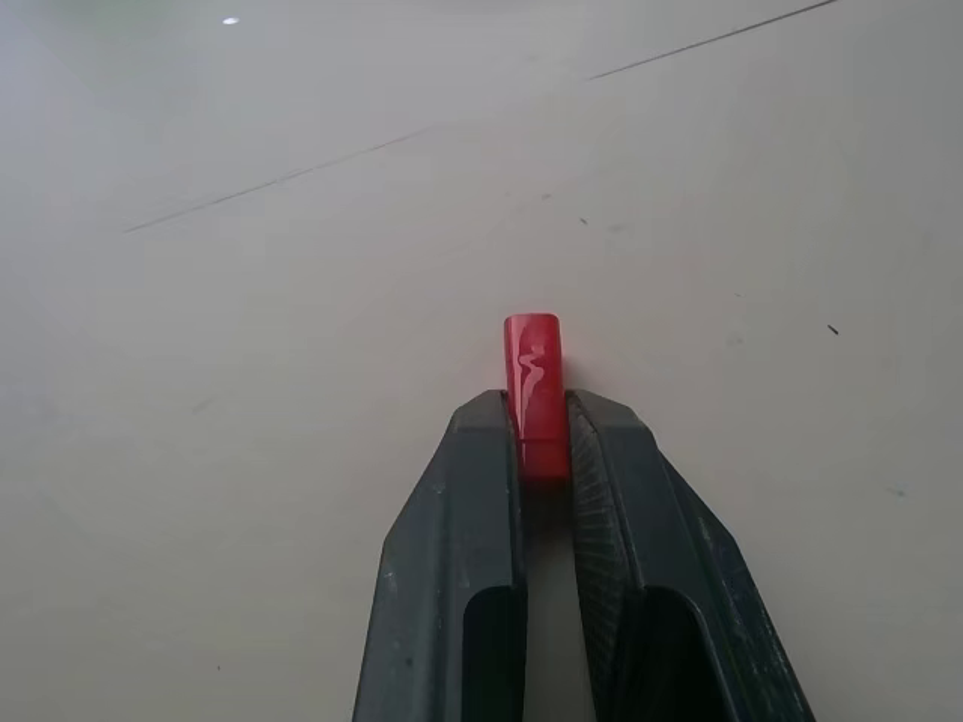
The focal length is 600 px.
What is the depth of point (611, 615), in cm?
6.7
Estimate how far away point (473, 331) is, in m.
0.120
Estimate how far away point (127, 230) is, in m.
0.143
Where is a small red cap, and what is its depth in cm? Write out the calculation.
Position in the image: (534, 387)
Endpoints: (529, 313), (544, 483)
Size in the image = √((544 − 529)² + (483 − 313)²) = 171 px
True size ≈ 2.9 cm
Depth = focal length × true size / size in the image = 600 × 2.9 / 171 = 10.2 cm
